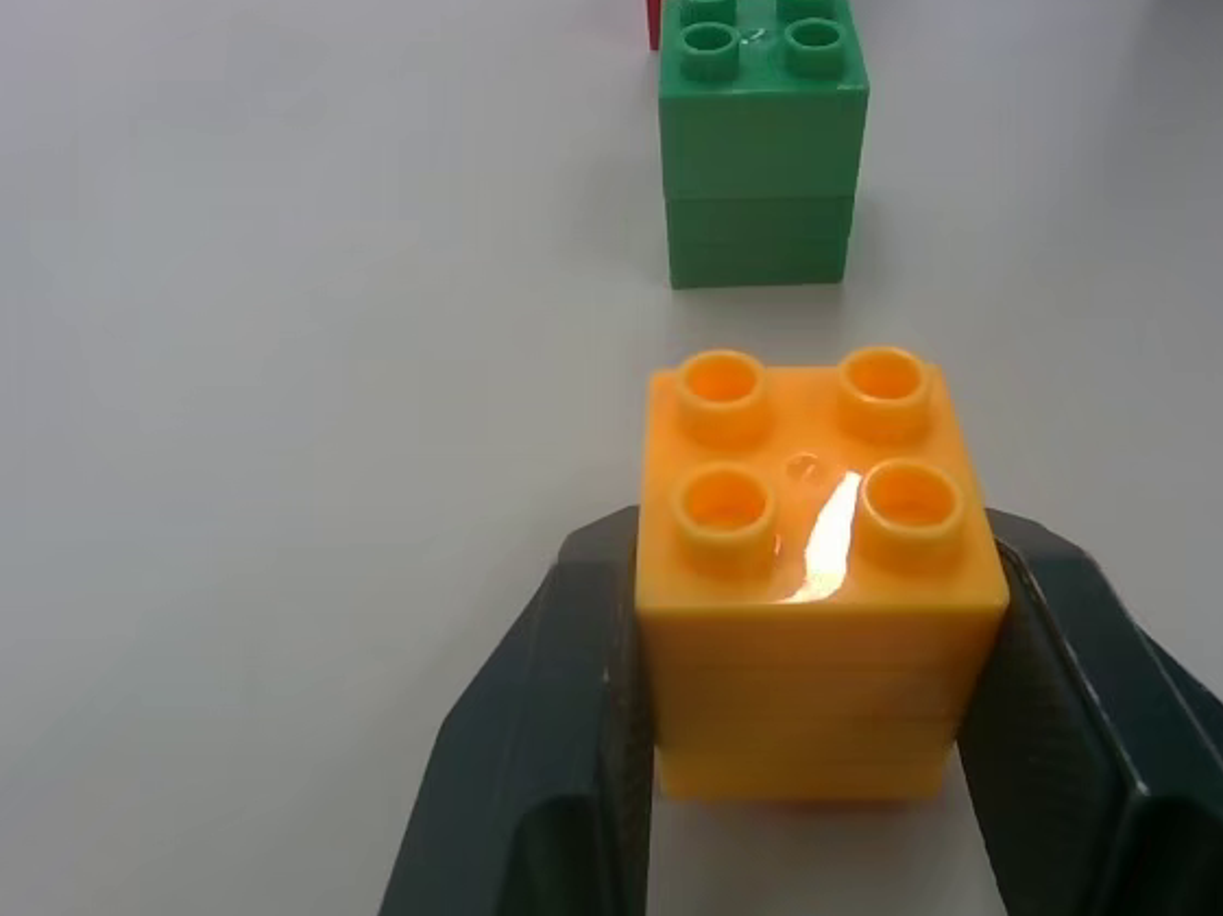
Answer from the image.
- Estimate the actual length of the orange-yellow cube seen at (812, 565). Answer in cm. Answer in JSON.
- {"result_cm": 4.4}
- Estimate the orange-yellow cube seen at (812, 565)'s real width, not how big it looks in the image. Answer in cm. Answer in JSON.
- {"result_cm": 3.1}
- In three-dimensional space, how far apart are the green cube seen at (761, 136) and the orange-yellow cube seen at (812, 565)? Answer in cm. Answer in JSON.
- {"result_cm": 8.7}
